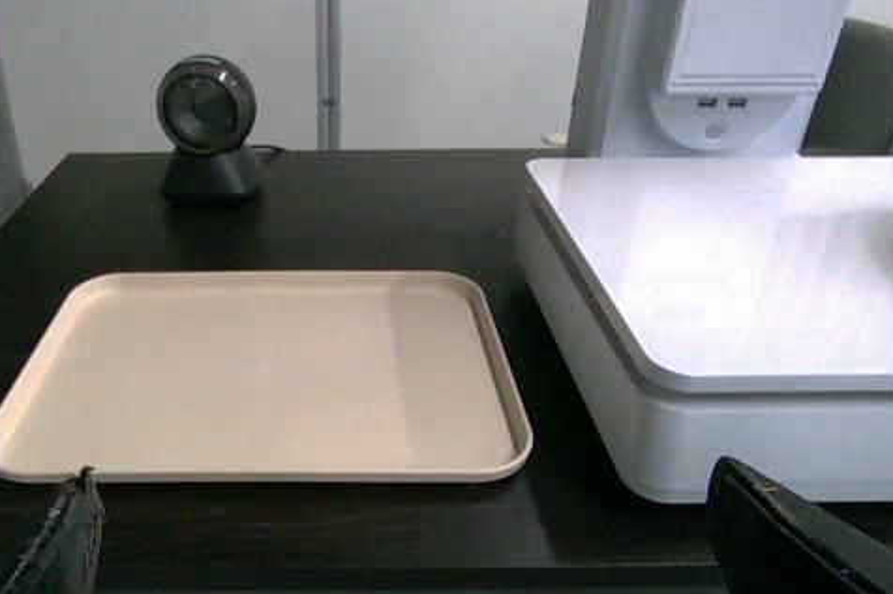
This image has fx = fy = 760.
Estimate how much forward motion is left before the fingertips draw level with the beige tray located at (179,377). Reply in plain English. Counting only the direction the gripper points, the beige tray located at (179,377) is ahead of the jaw tips by 32.2cm.
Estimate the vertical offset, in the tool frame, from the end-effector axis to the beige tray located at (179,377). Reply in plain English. For the arm to point straight at the beige tray located at (179,377), its up/down shift in the gripper's own frame is 21.0cm down.
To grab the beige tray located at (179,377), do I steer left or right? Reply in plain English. With respect to the fingers, the beige tray located at (179,377) is located on the left.
